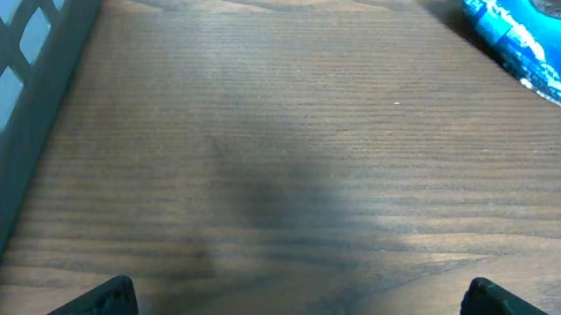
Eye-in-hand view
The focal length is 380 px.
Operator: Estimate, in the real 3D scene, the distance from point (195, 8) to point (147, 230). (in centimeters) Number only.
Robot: 16
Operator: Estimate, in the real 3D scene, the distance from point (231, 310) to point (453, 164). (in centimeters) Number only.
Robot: 14
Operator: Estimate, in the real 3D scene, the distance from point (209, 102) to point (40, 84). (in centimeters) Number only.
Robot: 8
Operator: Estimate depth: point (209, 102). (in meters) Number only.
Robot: 0.22
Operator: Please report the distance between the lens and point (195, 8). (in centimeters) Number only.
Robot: 26
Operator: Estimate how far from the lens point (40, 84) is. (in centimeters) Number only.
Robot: 18
